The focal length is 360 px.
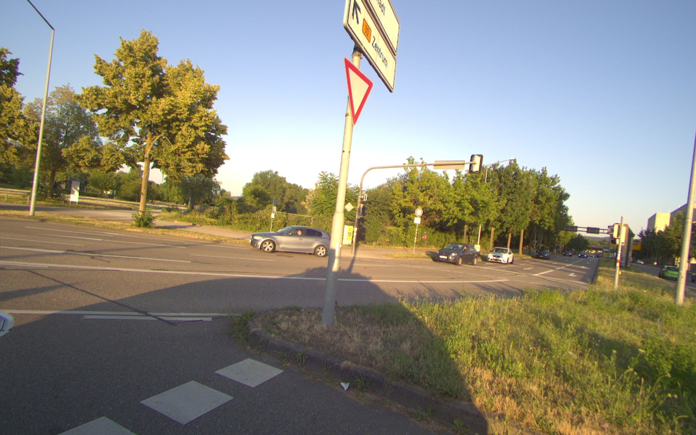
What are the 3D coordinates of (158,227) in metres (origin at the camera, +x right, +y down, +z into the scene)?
(-11.98, 0.03, 22.39)

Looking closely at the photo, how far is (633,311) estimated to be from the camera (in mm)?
9378

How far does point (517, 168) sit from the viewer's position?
4059 centimetres

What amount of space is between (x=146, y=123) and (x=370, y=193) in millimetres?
19059

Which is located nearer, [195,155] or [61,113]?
[195,155]

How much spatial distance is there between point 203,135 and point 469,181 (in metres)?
24.5

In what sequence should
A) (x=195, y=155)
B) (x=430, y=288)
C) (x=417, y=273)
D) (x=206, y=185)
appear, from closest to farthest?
1. (x=430, y=288)
2. (x=417, y=273)
3. (x=195, y=155)
4. (x=206, y=185)

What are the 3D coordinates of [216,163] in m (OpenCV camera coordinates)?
(-8.39, -3.89, 22.53)

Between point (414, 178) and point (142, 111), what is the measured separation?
21.5 metres

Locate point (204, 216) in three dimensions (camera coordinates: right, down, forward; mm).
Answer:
(-14912, -1019, 36725)

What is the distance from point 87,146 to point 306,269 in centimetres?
1523

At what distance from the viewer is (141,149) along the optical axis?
20.9 meters

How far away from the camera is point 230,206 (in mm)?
33787

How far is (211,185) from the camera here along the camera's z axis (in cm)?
4792

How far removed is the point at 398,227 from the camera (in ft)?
122

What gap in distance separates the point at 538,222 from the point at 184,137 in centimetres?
5152

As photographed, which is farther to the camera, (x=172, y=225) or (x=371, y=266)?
(x=172, y=225)

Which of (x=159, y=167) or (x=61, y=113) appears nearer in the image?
(x=159, y=167)

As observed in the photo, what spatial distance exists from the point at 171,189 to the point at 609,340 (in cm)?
5099

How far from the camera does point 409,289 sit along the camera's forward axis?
10418 mm

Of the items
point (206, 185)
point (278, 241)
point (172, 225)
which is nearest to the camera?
point (278, 241)

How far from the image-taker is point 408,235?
111 feet

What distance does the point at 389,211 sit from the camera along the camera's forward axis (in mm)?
37568
